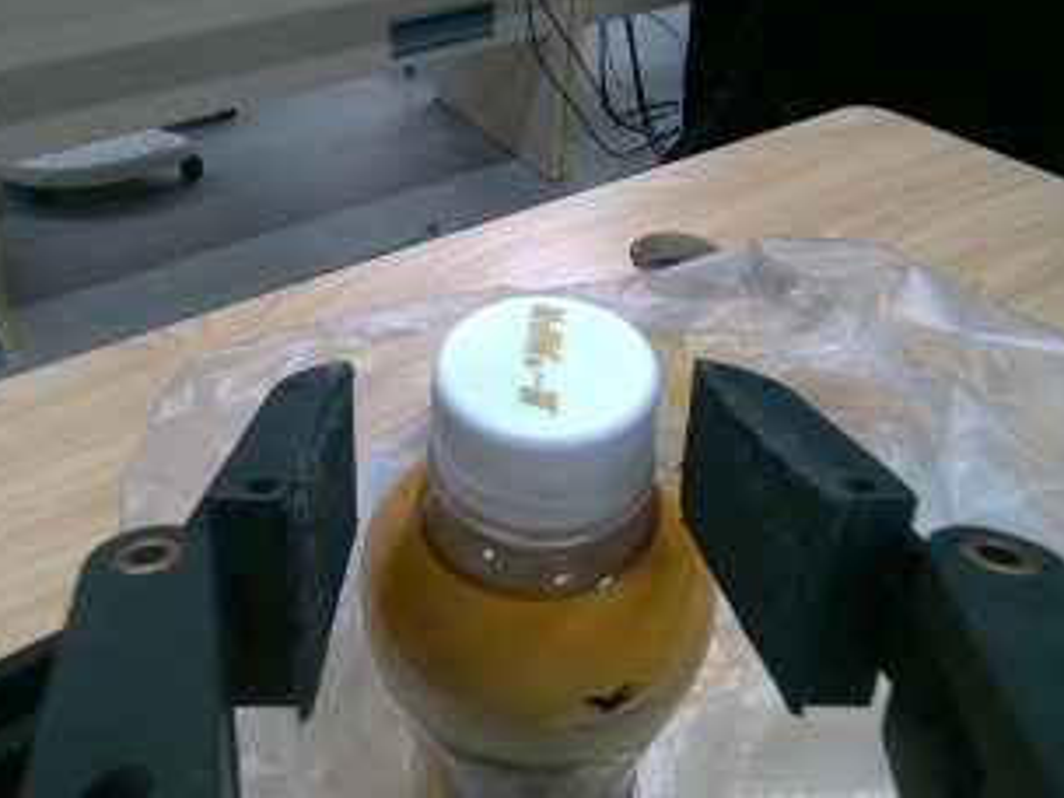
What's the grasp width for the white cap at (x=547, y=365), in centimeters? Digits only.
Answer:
2.7
